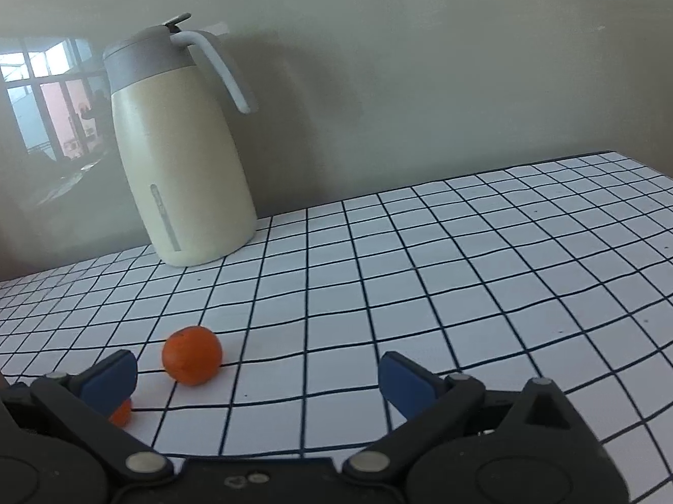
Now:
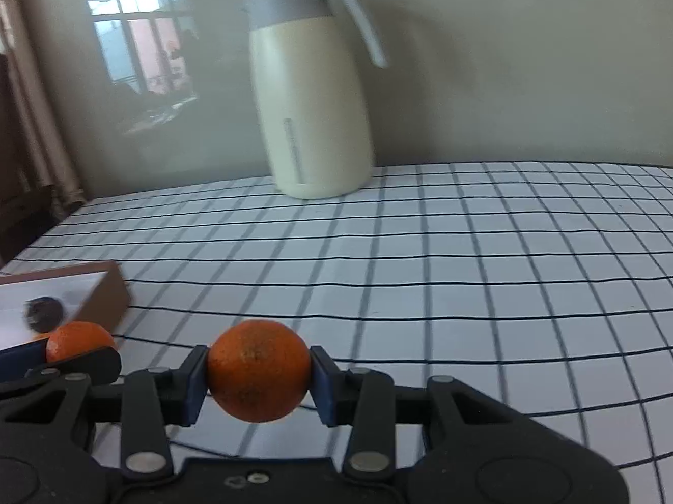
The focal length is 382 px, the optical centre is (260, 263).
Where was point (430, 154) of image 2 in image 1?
[320, 195]
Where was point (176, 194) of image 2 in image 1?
[69, 273]
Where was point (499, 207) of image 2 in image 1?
[395, 243]
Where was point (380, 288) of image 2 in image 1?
[254, 364]
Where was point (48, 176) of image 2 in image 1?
out of view
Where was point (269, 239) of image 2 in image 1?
[147, 318]
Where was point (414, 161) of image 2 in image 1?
[303, 205]
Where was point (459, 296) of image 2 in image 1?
[344, 363]
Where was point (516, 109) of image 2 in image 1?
[409, 130]
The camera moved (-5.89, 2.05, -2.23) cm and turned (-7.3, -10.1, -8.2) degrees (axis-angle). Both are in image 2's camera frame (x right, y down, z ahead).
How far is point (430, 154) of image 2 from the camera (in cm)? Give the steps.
Match in image 1: (320, 195)
Lens distortion: too large to triangulate
Estimated depth ≈ 50.1 cm
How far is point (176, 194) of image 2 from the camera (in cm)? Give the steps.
Match in image 1: (69, 273)
Lens distortion: too large to triangulate
Estimated depth ≈ 60.5 cm
